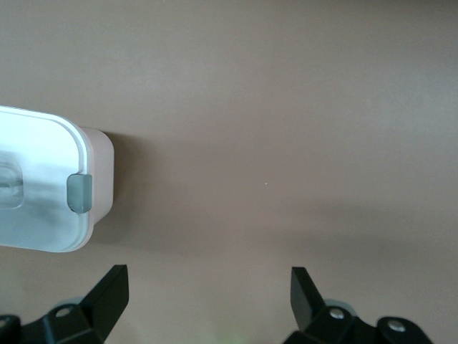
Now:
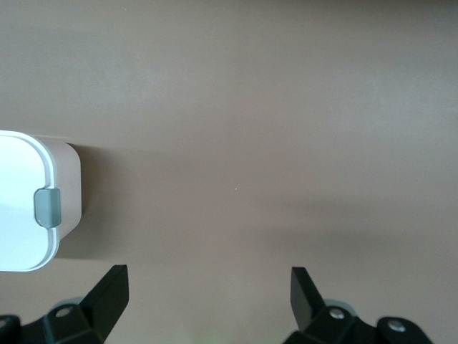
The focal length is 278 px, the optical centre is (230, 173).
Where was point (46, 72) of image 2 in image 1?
[85, 61]
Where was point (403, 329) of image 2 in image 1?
on the gripper
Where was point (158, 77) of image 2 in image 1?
[193, 67]
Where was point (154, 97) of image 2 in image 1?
[188, 88]
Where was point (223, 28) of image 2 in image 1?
[262, 17]
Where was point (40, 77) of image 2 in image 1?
[79, 65]
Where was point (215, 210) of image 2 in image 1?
[243, 205]
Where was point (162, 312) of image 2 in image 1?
[184, 304]
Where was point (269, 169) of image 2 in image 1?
[302, 166]
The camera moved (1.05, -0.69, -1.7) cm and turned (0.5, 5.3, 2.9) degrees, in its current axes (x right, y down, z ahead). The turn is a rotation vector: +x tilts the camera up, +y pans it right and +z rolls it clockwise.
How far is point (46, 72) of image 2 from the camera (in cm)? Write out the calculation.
Same point in image 1: (85, 61)
Lens distortion: small
Without the rotation = (85, 61) rotated by (-0.5, -5.3, -2.9) degrees = (45, 66)
Disparity in y = 66 − 72 = -6 px, too small to triangulate
Estimated depth ≈ 55.5 cm
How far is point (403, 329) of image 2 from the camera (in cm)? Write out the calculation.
Same point in image 1: it moves with the camera, so can't triangulate
Estimated depth ≈ 9.4 cm
